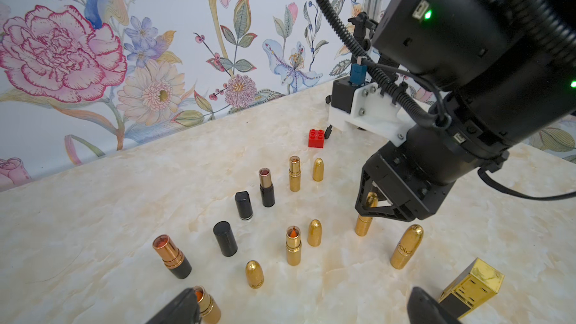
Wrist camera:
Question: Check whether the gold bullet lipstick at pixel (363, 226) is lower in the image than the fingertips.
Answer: no

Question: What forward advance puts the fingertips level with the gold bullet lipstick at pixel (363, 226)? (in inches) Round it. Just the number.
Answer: 7

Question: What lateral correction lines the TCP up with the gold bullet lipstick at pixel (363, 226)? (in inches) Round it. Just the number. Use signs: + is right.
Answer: 3

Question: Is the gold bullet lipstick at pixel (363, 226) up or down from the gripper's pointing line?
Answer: down

